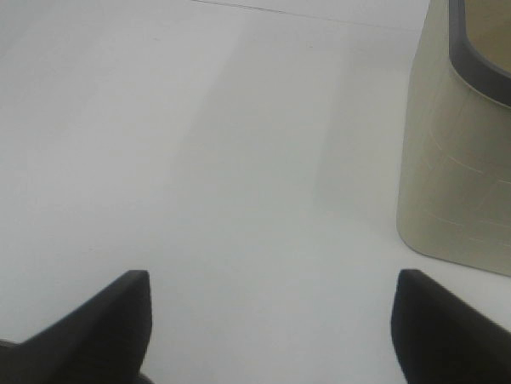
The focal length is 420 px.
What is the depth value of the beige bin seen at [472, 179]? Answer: 32.2 centimetres
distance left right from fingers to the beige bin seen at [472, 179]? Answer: right: 15.4 centimetres
